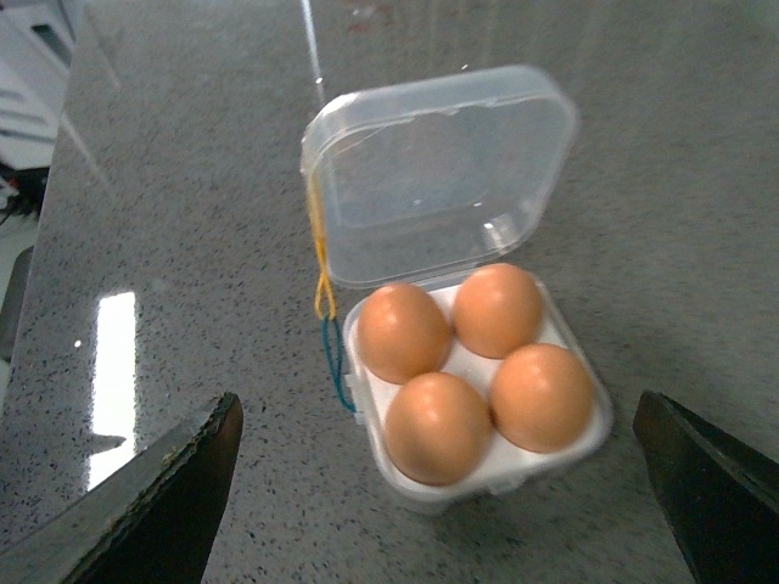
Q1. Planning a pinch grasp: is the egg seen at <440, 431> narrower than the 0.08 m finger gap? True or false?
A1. true

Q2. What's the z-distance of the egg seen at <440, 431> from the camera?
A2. ~7.0 in

